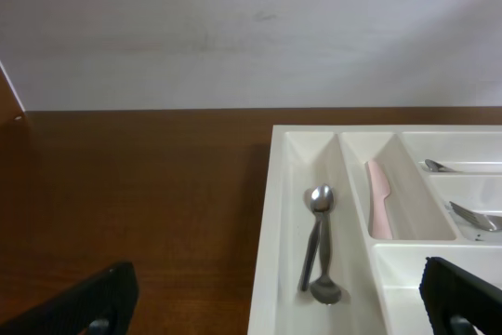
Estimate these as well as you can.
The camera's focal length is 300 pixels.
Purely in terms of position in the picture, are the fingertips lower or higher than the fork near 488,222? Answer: lower
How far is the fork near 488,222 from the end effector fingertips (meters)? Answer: 0.327 meters
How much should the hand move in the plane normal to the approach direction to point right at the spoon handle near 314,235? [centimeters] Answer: right: 3.6 centimeters, then down: 13.6 centimeters
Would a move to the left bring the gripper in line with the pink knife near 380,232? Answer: no
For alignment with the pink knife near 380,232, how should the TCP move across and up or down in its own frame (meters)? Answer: right: 0.105 meters, then down: 0.129 meters
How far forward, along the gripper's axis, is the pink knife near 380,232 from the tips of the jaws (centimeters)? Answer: 18.6 centimeters
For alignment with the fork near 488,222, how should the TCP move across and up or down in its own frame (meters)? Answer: right: 0.227 meters, then down: 0.126 meters
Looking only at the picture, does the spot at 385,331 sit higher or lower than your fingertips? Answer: lower
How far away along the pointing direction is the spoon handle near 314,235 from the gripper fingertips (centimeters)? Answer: 18.9 centimeters
